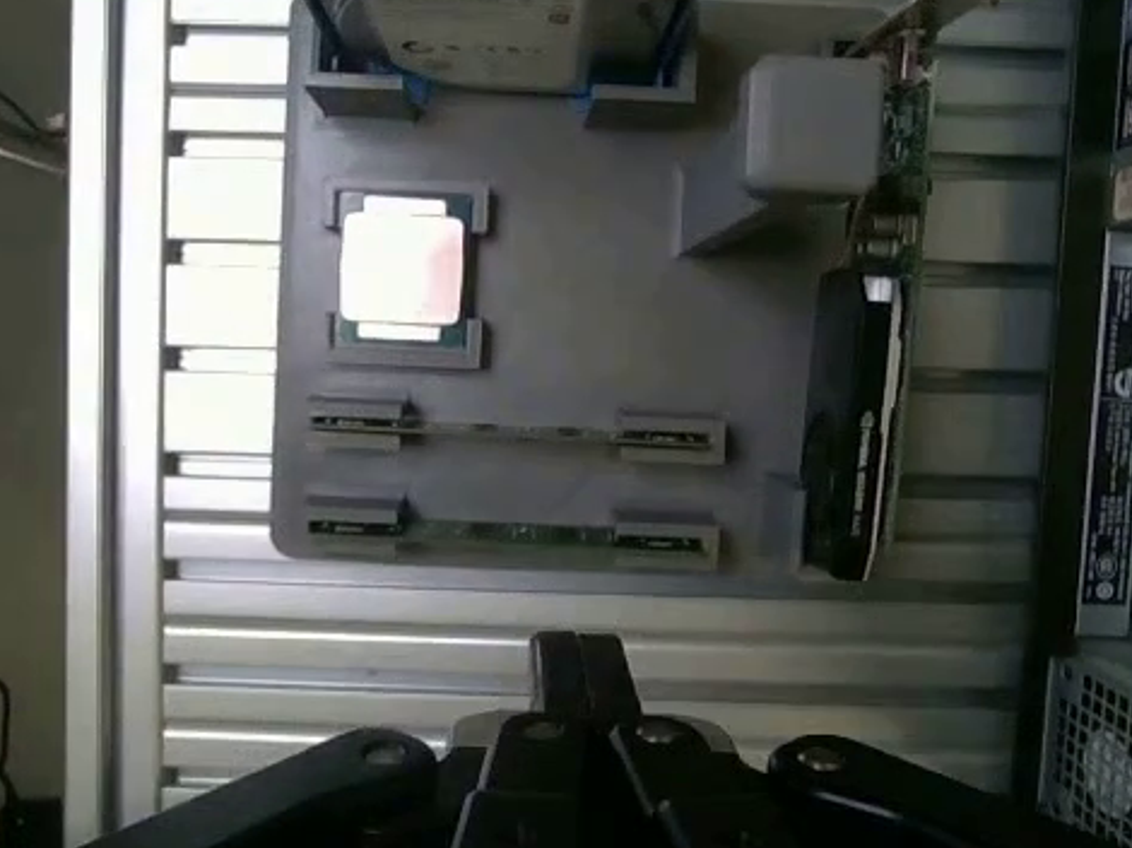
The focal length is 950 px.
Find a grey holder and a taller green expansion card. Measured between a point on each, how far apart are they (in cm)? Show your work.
Grey holder: at (559, 328), depth ≈ 34.3 cm
Taller green expansion card: at (858, 410), depth ≈ 27.2 cm
Offset across the image ≈ 8.6 cm
Depth offset = 34.3 - 27.2 = 7.1 cm
Distance = √(offset across the image² + depth offset²) = √(8.6² + 7.1²) = 11.2 cm
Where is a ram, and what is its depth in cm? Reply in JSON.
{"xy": [514, 528], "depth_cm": 34.9}
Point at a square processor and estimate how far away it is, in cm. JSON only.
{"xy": [401, 261], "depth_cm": 32.9}
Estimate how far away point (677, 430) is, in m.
0.327
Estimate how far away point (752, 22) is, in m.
0.337
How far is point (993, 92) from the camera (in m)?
0.343
